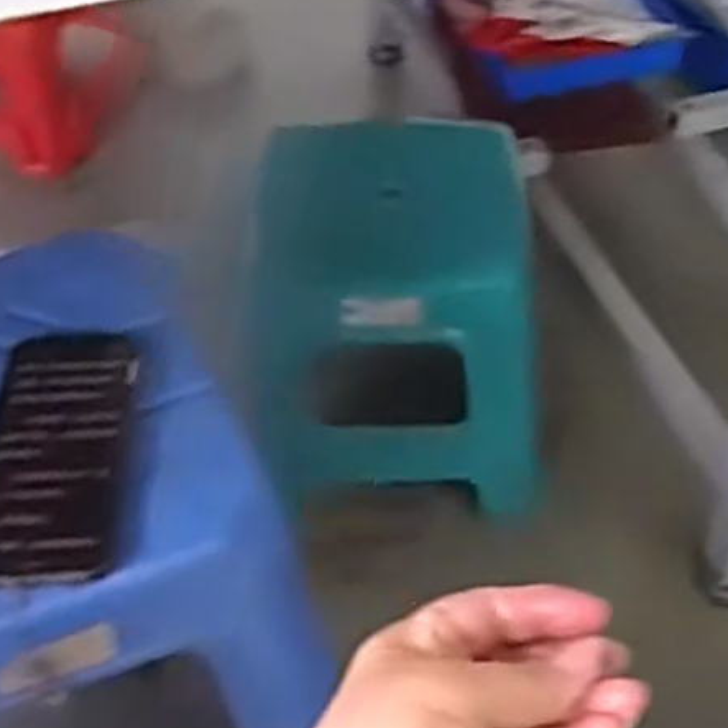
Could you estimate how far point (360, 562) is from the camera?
1.142 metres

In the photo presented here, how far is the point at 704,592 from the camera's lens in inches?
42.97

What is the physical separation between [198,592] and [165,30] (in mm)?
1155

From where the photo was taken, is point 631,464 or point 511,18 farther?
point 511,18

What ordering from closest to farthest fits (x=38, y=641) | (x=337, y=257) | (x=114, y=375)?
(x=38, y=641)
(x=114, y=375)
(x=337, y=257)

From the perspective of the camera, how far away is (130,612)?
2.050 feet

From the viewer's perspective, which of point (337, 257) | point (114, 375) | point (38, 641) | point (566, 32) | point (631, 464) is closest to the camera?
point (38, 641)

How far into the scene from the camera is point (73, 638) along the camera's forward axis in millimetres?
620

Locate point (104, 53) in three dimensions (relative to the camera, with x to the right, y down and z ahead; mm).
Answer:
(-331, -399, 1591)

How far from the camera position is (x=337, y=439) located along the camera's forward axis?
108.5cm

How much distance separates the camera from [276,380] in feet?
3.445

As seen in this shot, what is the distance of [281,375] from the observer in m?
1.048

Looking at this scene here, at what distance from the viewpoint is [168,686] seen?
1065mm

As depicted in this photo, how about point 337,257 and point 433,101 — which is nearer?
point 337,257

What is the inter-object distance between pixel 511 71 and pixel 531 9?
7.9cm

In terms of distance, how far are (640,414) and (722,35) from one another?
1.767 feet

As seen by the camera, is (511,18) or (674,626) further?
(511,18)

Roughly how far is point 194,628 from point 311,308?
43.1 cm

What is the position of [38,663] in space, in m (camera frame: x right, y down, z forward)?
(-0.158, 0.146, 0.617)

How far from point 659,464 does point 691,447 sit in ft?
0.126

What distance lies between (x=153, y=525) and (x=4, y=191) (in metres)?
1.152

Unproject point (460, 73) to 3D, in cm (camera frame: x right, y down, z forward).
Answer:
(11.8, -35.4, 147.0)

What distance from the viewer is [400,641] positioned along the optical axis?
433mm
